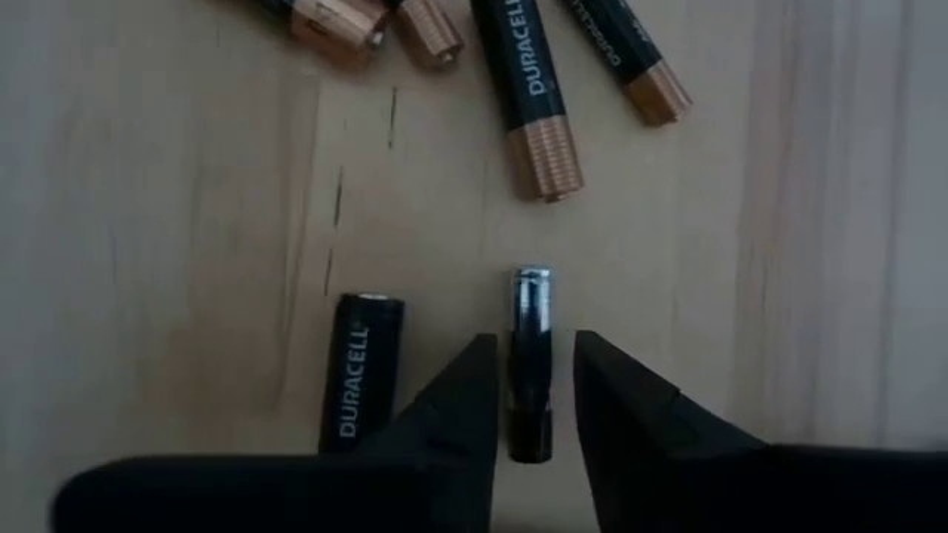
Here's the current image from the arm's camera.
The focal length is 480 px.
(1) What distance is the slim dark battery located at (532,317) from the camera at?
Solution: 10.5 cm.
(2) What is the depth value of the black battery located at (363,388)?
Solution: 9.4 cm.
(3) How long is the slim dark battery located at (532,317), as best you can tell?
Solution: 4.3 cm.
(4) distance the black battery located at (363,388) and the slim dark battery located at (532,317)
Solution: 3.8 cm.
